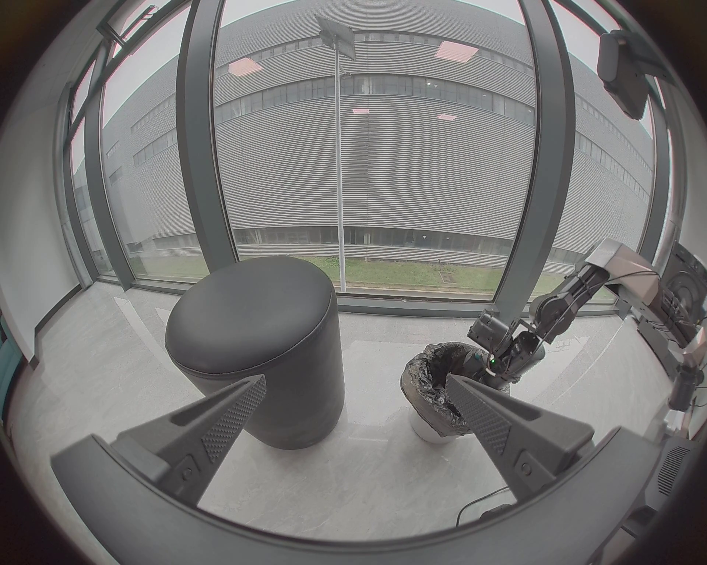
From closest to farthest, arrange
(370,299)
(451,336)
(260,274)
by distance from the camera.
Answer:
(260,274) < (451,336) < (370,299)

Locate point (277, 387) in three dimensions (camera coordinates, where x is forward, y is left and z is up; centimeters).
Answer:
(24.4, 11.2, -14.8)

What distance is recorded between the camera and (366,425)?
1.648 feet

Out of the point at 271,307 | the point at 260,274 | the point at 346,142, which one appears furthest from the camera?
the point at 346,142

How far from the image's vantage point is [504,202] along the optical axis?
654 millimetres

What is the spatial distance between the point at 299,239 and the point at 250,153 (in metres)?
0.45

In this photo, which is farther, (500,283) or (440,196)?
(500,283)

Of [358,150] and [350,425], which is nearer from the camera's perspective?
[350,425]

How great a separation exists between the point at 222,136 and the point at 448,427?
1279mm

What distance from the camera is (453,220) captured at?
732 millimetres

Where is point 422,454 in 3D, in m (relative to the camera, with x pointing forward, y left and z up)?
(0.415, -0.191, -0.481)

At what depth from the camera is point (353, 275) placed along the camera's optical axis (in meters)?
0.93

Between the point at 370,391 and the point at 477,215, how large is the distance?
81.4cm

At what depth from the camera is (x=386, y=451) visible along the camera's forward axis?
0.43 metres

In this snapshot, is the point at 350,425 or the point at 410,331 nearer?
the point at 350,425

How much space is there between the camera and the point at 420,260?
846 mm

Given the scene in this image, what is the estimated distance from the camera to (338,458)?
417mm

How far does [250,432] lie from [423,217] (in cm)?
91.0

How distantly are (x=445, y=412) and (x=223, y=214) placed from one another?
1126 mm

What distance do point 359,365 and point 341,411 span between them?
0.21 meters

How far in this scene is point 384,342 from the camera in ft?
2.57

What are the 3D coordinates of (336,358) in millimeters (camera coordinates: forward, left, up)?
(362, 36, -144)

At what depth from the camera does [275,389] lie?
0.24 metres
